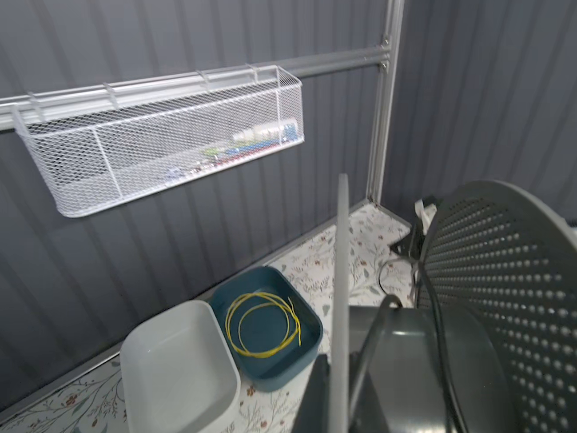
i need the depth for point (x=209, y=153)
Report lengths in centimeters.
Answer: 51.8 centimeters
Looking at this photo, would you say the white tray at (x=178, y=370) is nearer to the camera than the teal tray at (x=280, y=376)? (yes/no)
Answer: No
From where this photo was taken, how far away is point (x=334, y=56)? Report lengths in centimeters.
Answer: 69.0 centimeters
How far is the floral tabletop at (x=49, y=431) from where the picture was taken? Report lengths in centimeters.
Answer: 59.2 centimeters
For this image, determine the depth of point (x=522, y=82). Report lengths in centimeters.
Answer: 55.2 centimeters
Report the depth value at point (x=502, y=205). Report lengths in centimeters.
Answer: 10.2 centimeters
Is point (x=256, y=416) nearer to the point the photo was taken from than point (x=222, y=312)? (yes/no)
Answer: Yes
